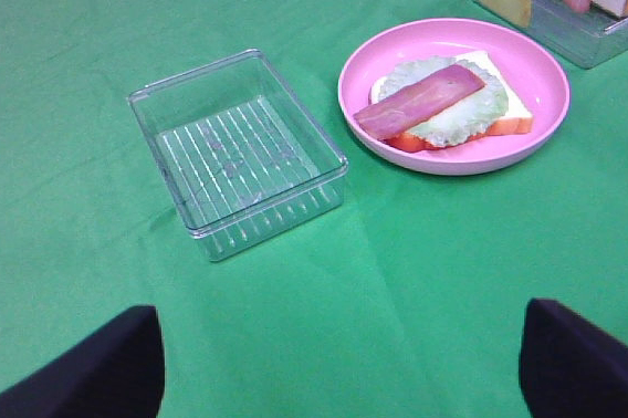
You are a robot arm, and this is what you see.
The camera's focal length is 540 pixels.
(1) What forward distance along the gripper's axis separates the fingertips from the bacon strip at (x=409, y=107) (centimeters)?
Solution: 38.7cm
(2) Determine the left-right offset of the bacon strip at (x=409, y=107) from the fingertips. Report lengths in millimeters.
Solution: right 69mm
